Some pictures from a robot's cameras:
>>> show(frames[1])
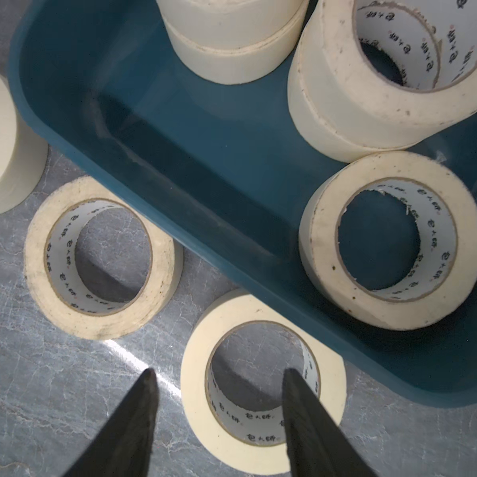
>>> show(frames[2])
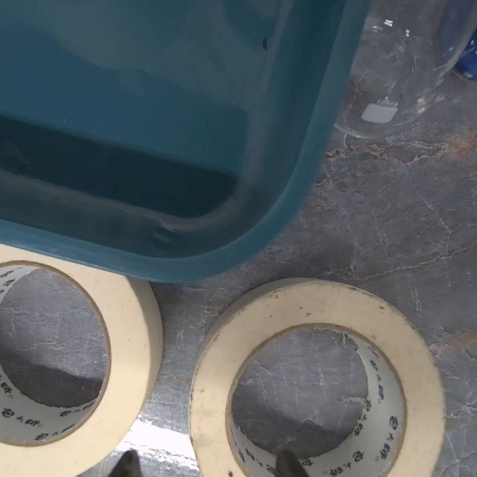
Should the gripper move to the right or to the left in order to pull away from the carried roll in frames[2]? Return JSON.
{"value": "right"}

